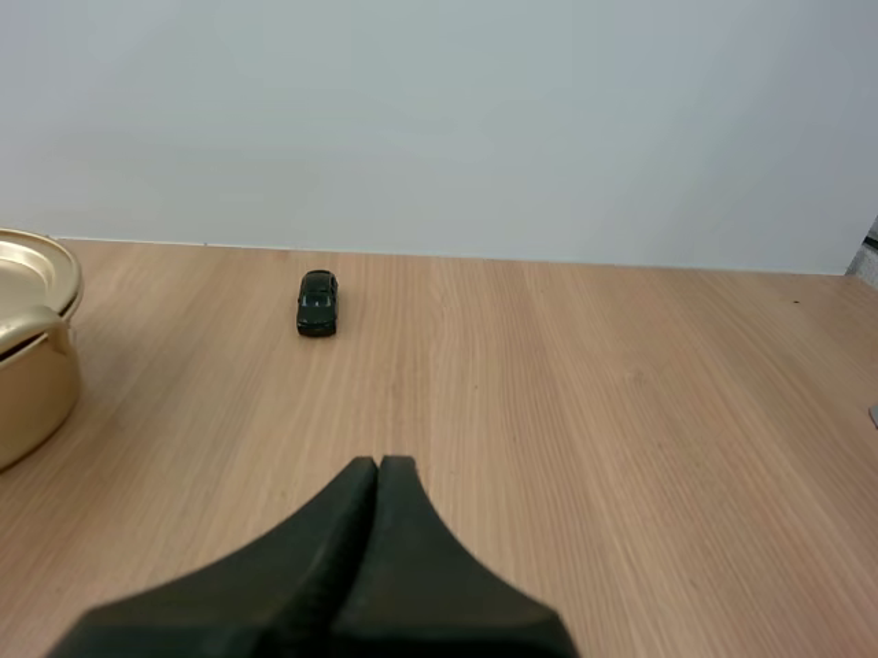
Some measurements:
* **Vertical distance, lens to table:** 0.221 m
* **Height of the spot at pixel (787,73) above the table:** 0.171 m
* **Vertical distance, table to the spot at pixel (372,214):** 0.038 m
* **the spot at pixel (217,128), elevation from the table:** 0.104 m
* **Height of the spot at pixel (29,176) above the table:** 0.056 m
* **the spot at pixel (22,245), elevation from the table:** 0.073 m
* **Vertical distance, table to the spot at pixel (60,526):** 0.000 m
